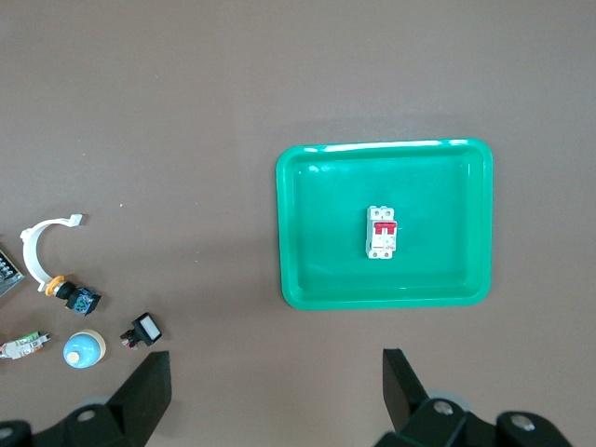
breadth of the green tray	13.1 inches
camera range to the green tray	22.7 inches
